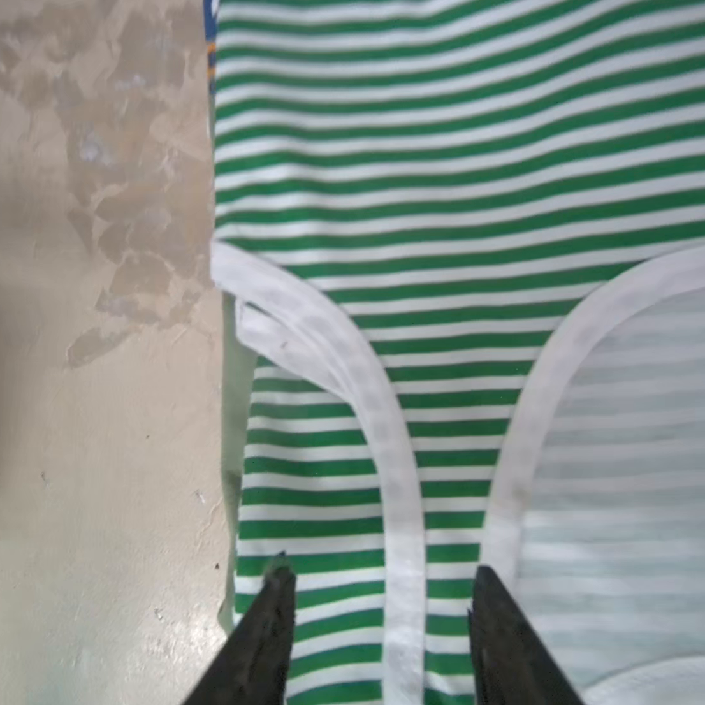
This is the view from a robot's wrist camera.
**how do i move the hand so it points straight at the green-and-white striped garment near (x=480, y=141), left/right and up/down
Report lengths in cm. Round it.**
3 centimeters to the right, 8 centimeters up.

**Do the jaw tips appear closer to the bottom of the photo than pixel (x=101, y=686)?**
No.

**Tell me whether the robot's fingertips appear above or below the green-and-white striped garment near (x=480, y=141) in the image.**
Below.

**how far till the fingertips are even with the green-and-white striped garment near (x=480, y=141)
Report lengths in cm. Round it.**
11 centimeters.

